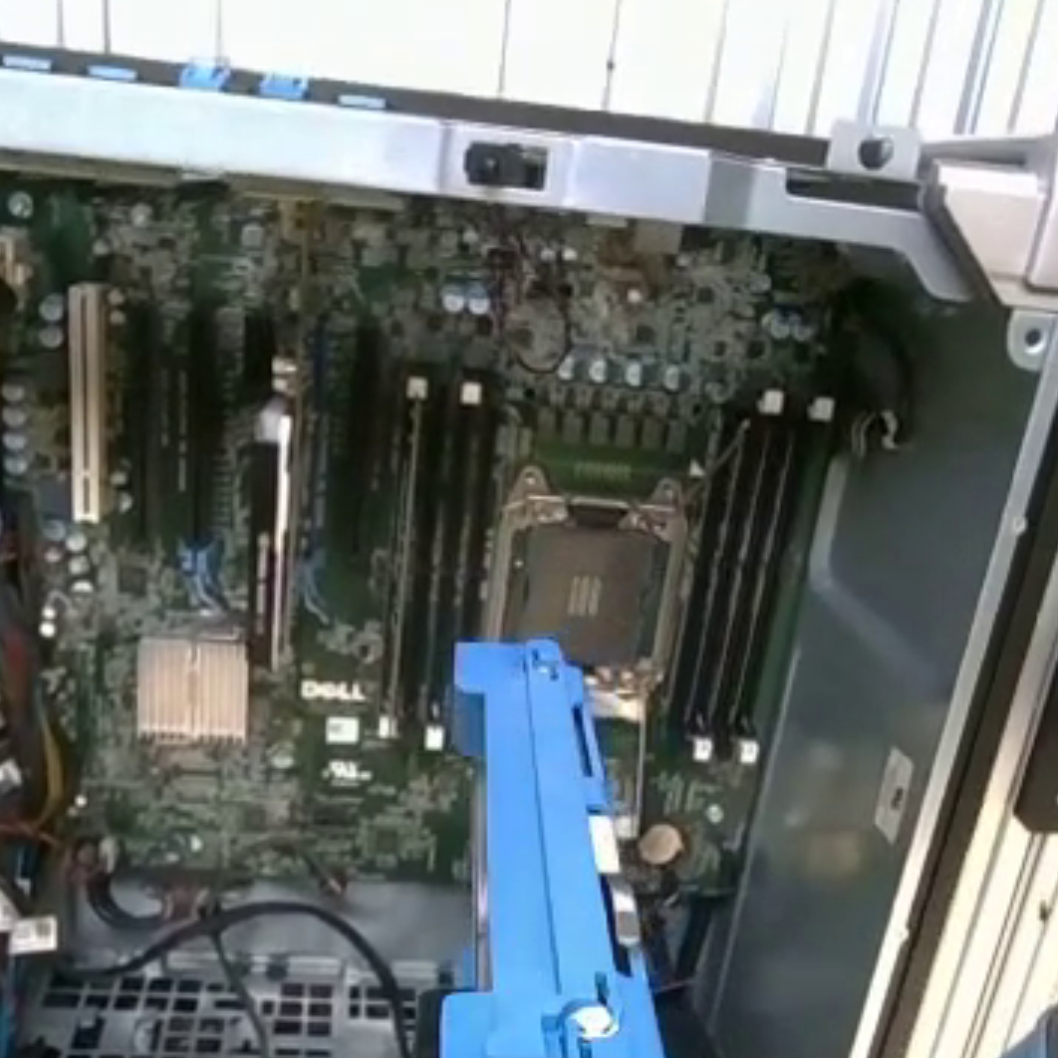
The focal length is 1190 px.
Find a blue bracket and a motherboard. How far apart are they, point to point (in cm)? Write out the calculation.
Blue bracket: at (560, 1047), depth ≈ 14.2 cm
Motherboard: at (327, 437), depth ≈ 45.5 cm
Offset in the image plane ≈ 15.0 cm
Depth offset = 45.5 − 14.2 = 31.3 cm
Straight-line distance = √(offset in the image plane² + depth offset²) = √(15.0² + 31.3²) = 34.7 cm
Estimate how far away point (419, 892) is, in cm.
55.5
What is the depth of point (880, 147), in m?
0.31
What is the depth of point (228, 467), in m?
0.46
